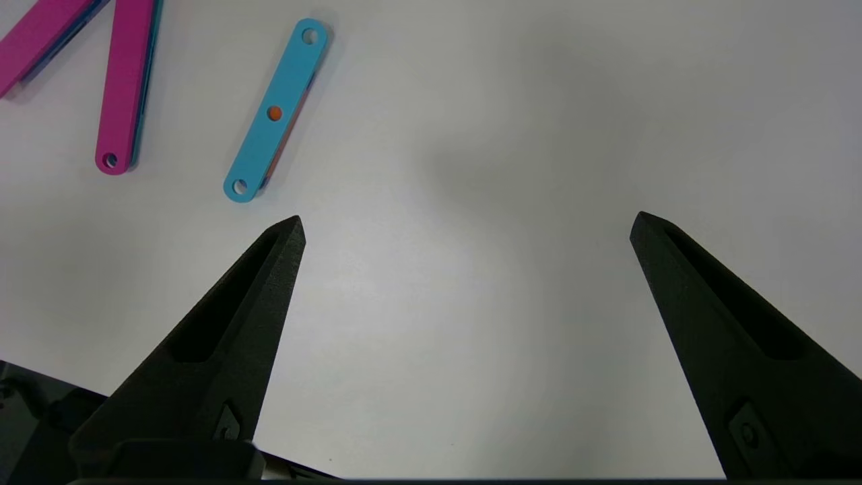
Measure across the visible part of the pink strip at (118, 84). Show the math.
Actual size ≈ 2.3 cm
Edge pixels: (105, 83), (142, 88)
Size in the image = sqrt((142 - 105)^2 + (88 - 83)^2) = 37 px
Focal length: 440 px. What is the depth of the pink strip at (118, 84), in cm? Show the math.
Depth = focal length * actual size / size in the image = 440 * 2.3 / 37 = 27.4 cm
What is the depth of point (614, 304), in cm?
28.8
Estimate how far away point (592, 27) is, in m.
0.267
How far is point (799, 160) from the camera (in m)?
0.275
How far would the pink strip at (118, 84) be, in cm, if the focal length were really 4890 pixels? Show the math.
Depth = focal length * actual size / size in the image = 4890 * 2.3 / 37 = 304.0 cm
